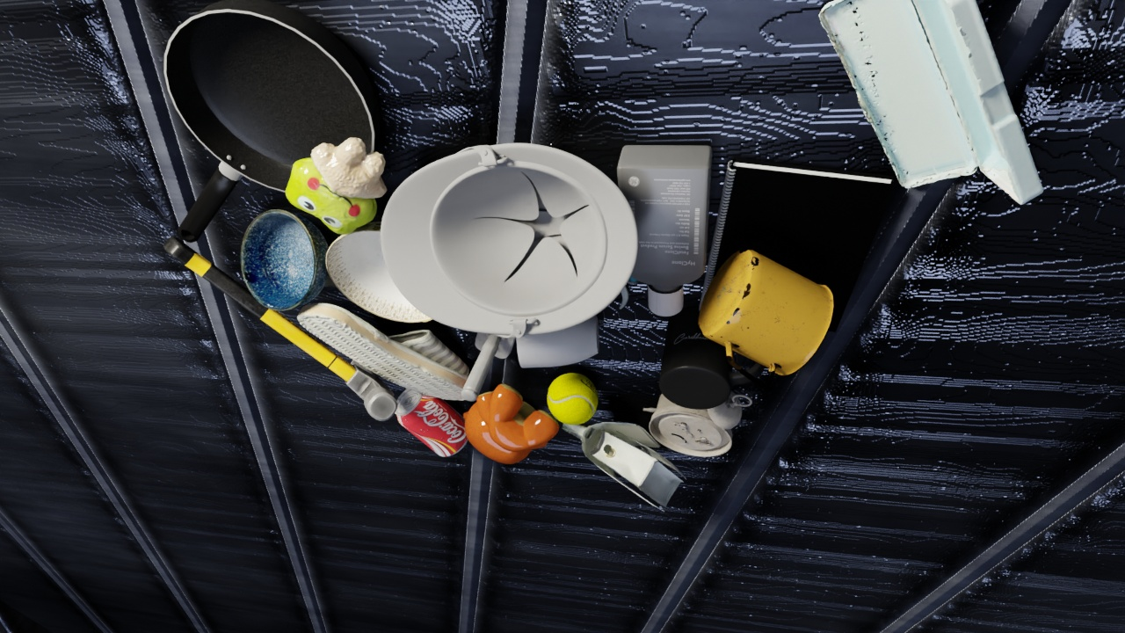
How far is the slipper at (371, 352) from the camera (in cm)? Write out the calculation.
Edge pixels: (303, 311), (462, 398)
True span parallel to the image plane: about 22.7 cm
Span in the image = sqrt((462 - 303)^2 + (398 - 311)^2) = 181 px
Focal length: about 810 px
Distance from the camera = focal length * true span / span in the image = 810 * 22.7 / 181 = 101.6 cm
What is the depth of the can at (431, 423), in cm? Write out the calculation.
Edge pixels: (400, 394), (464, 445)
True span parallel to the image plane: about 11.7 cm
Span in the image = sqrt((464 - 400)^2 + (445 - 394)^2) = 82 px
Distance from the camera = focal length * true span / span in the image = 810 * 11.7 / 82 = 115.6 cm
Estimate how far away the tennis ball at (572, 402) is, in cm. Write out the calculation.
Edge pixels: (572, 372), (572, 424)
True span parallel to the image plane: about 6.7 cm
Span in the image = 424 - 372 = 52 px
Distance from the camera = focal length * true span / span in the image = 810 * 6.7 / 52 = 104.4 cm
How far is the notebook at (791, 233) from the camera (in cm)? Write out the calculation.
Edge pixels: (725, 178), (891, 211)
True span parallel to the image plane: about 17.0 cm
Span in the image = sqrt((891 - 725)^2 + (211 - 178)^2) = 169 px
Distance from the camera = focal length * true span / span in the image = 810 * 17.0 / 169 = 81.5 cm
